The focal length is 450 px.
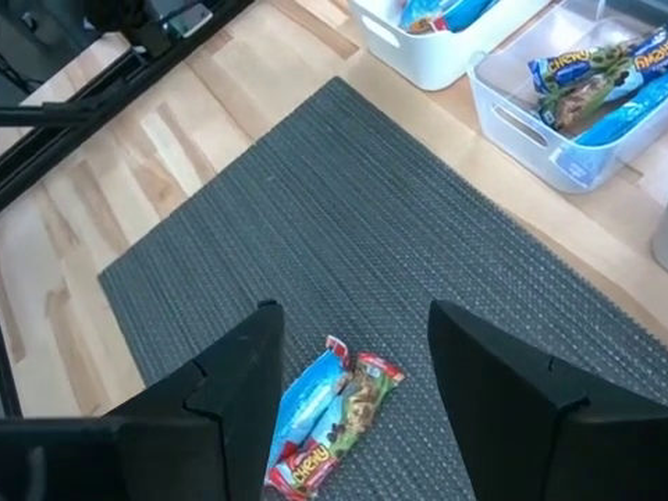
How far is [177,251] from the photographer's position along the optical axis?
1.597 feet

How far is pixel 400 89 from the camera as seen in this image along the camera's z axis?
481 millimetres

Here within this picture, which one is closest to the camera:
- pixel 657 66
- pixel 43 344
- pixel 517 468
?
pixel 517 468

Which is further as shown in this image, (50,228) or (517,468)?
(50,228)

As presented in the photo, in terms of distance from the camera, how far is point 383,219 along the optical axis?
0.426 metres

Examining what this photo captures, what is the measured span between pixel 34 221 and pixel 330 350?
45.8 centimetres

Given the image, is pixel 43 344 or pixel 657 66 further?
pixel 43 344

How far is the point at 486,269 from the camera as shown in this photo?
37.9 centimetres

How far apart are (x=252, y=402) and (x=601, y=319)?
13.39 inches

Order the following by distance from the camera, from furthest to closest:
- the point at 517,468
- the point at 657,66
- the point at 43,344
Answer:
the point at 43,344 > the point at 657,66 > the point at 517,468

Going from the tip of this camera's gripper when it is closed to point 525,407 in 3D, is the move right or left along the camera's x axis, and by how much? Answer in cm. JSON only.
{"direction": "right", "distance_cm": 2.1}

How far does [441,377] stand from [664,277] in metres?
0.323

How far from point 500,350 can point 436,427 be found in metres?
0.291

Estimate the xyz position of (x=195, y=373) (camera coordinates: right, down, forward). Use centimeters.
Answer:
(-2.1, 1.9, 6.8)

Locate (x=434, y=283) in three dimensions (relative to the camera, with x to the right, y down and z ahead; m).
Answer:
(0.086, 0.028, 0.387)

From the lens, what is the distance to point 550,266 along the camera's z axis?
1.192 ft

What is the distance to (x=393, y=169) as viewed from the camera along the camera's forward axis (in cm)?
44.5

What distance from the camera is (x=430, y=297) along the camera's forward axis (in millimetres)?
383

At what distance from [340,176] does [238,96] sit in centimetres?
19.4

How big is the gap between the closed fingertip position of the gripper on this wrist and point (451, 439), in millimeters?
268

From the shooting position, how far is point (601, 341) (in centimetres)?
33.2

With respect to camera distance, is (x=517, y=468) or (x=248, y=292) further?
(x=248, y=292)

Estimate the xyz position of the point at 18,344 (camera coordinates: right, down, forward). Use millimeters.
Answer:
(-360, 107, 503)

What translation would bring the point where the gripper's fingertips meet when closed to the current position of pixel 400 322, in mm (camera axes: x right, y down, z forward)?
(48, 43, 273)

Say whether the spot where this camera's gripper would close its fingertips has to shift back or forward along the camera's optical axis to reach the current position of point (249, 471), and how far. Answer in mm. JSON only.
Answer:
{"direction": "back", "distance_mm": 36}

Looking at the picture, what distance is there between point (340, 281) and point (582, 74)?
0.914 ft

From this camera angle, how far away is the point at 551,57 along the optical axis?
0.410 metres
